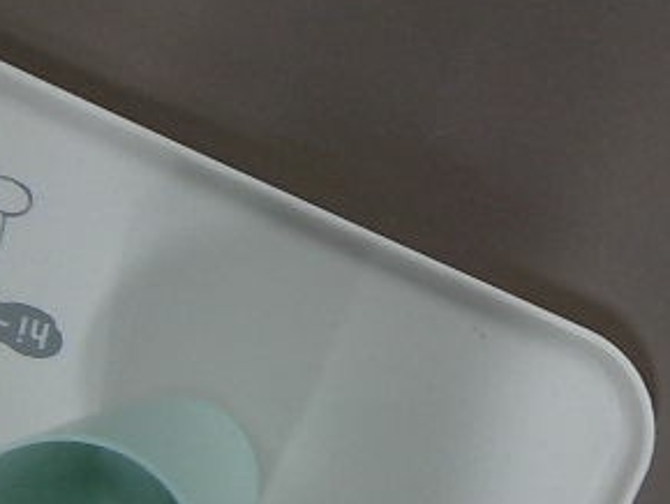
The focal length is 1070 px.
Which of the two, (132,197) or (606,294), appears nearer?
(606,294)

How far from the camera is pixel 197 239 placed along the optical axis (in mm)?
361

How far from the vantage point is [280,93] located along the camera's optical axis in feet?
1.159

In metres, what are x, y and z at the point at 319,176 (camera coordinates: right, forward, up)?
(-0.005, 0.354, 0.025)

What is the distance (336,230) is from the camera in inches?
13.82

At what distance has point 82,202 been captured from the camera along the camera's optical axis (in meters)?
0.367

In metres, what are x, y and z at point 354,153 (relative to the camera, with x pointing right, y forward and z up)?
(0.006, 0.351, 0.032)

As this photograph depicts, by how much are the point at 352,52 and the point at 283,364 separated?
10.5 cm

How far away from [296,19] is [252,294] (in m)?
0.091

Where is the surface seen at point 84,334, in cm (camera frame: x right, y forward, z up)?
(-8.2, 37.3, -2.6)

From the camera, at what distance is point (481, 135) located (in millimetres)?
342

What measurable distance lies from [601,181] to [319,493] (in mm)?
138

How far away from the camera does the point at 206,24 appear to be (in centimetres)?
35.5

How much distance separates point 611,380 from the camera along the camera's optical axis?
1.111 ft

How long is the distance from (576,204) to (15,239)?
0.610 ft

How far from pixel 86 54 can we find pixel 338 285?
0.113m

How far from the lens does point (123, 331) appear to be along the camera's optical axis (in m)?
0.370

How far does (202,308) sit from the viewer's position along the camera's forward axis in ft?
1.195

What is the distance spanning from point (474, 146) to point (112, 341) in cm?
13.6
